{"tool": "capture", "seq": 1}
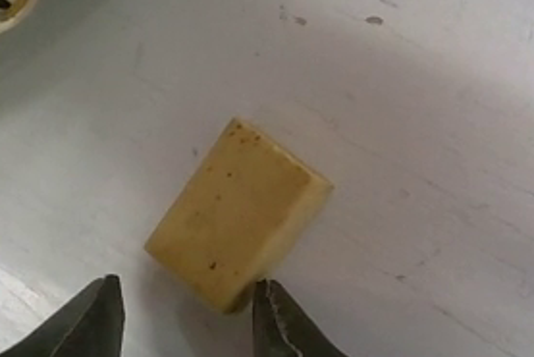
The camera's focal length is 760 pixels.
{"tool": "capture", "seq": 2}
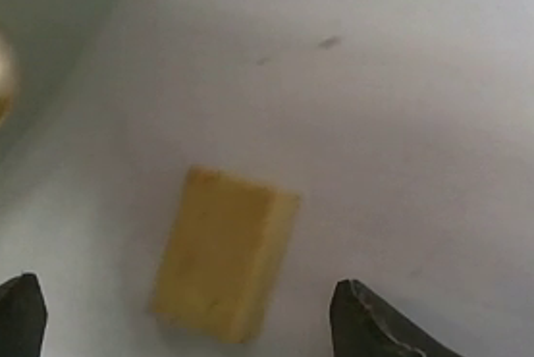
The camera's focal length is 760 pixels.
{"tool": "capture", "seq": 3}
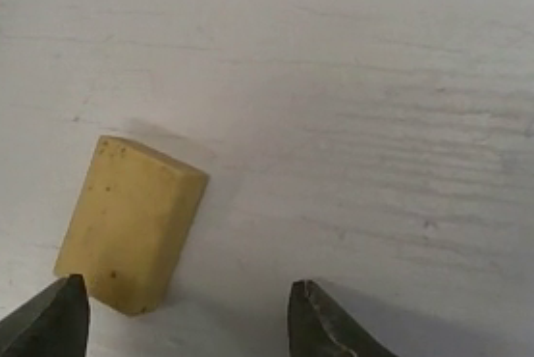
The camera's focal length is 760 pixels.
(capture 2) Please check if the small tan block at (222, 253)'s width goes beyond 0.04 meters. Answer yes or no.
No.

